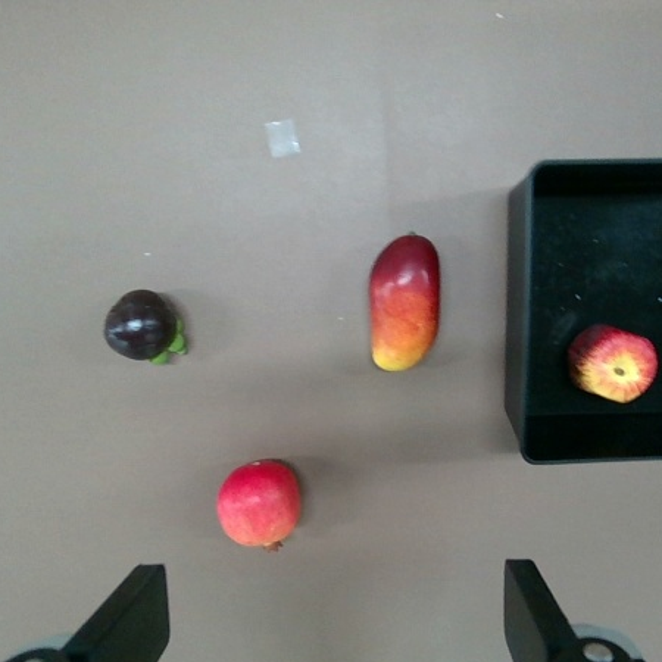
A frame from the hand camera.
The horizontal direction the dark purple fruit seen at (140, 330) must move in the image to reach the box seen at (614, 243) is right.
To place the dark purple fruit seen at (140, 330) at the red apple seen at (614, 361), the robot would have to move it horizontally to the right in the image.
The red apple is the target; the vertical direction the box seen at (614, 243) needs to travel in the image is down.
